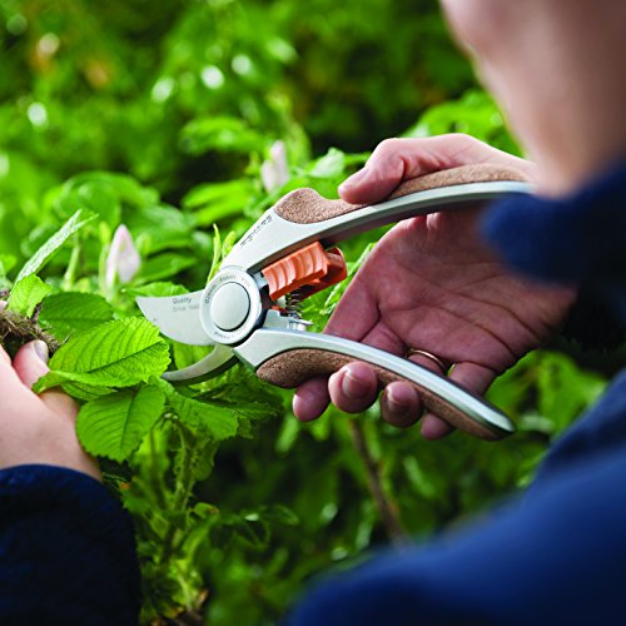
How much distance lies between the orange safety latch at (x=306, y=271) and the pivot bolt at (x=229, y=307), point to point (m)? 0.046 m.
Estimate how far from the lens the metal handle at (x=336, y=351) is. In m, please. 0.764 m.
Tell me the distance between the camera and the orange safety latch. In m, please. 0.785 m.
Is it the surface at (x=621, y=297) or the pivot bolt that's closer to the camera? The surface at (x=621, y=297).
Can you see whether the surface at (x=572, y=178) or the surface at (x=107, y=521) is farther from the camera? The surface at (x=107, y=521).
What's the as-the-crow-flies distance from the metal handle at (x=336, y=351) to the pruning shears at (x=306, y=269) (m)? 0.051 m.
